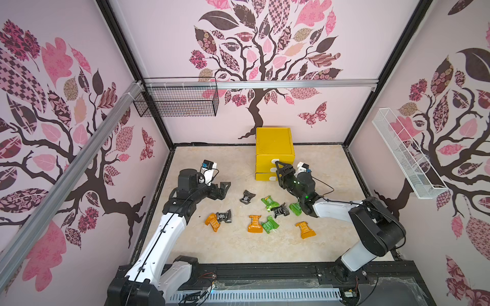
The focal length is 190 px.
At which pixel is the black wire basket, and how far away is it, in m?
(150, 101), 0.997 m
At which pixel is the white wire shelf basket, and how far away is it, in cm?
(399, 145), 84.4 cm
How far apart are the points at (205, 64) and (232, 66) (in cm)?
13.2
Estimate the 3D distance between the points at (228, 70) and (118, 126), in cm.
56.3
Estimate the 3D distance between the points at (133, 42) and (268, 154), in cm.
79.7
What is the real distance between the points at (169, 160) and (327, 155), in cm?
103.7
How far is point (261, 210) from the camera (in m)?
0.940
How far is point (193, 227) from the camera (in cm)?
88.8
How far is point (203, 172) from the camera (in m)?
0.680
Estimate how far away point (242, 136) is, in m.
1.234
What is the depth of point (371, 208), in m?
0.526
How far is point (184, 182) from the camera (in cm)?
58.5
